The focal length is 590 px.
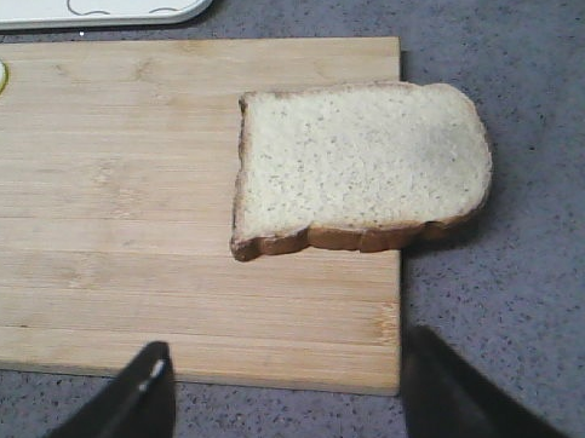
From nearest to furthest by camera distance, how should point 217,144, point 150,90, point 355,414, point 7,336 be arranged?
1. point 355,414
2. point 7,336
3. point 217,144
4. point 150,90

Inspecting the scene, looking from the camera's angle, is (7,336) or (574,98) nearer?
(7,336)

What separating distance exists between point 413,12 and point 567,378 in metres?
0.28

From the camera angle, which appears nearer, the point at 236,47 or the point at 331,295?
the point at 331,295

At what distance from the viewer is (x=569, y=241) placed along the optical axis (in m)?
0.32

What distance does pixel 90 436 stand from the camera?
0.08 meters

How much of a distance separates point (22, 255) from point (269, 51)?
0.20 meters

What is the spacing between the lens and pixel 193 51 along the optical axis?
0.41 metres

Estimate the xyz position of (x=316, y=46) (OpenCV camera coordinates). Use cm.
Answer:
(1.6, -11.7, 40.4)

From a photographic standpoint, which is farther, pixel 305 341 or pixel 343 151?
pixel 343 151

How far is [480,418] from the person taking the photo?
81mm

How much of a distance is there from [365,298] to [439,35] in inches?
8.65

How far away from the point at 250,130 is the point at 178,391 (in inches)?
5.88

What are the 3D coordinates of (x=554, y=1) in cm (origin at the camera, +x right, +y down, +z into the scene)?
(18.5, -15.4, 43.0)

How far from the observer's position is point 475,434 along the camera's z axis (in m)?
0.08

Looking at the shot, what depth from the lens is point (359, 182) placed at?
1.042ft

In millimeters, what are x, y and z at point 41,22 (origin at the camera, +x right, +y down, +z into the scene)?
(-195, -153, 462)

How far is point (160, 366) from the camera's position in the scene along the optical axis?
101 mm

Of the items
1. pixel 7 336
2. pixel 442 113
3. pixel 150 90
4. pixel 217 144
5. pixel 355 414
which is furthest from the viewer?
pixel 150 90

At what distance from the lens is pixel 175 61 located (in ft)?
1.34

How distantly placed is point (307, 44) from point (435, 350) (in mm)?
335

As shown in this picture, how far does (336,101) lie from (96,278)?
0.17m

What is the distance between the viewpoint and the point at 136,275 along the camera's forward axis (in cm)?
31.9
